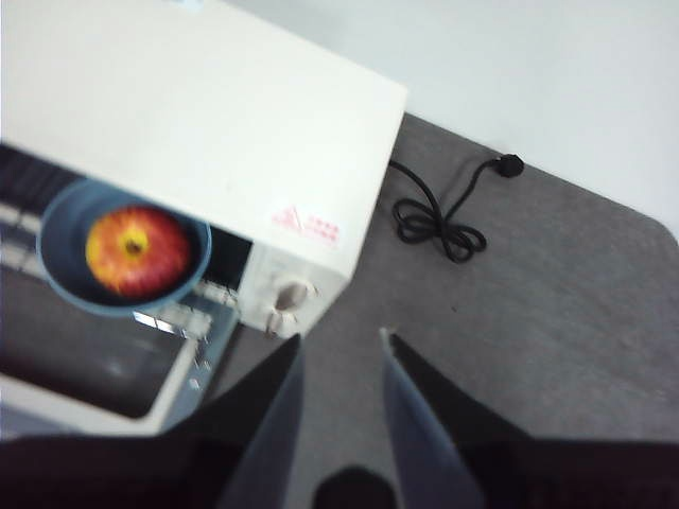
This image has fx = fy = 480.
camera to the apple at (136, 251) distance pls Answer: ~35.4 cm.
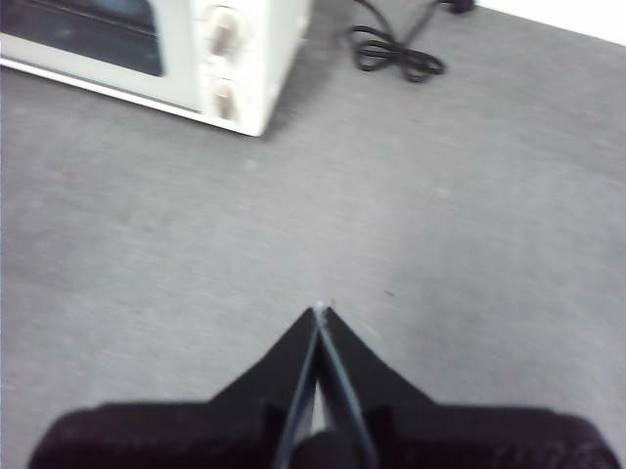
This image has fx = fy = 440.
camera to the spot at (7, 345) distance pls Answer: ~36.5 cm.
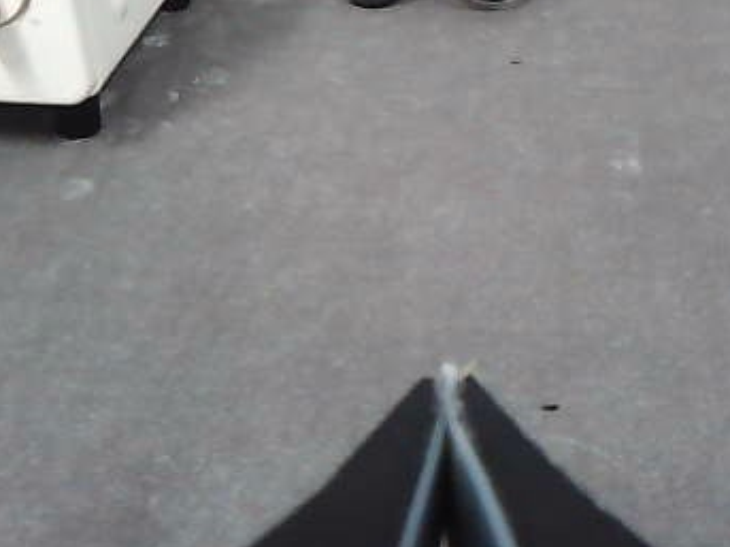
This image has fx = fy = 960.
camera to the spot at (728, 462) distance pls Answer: ~27.2 cm.
